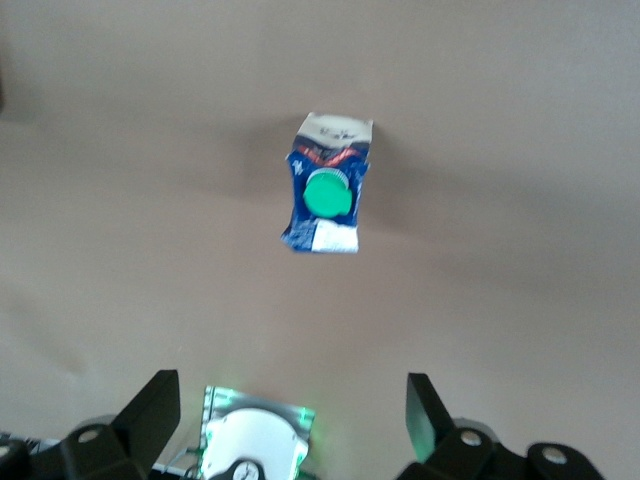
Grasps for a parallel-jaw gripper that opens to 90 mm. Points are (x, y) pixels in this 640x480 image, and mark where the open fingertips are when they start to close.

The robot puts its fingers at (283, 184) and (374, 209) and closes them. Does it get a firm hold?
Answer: Yes

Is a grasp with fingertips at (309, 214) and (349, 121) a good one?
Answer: No

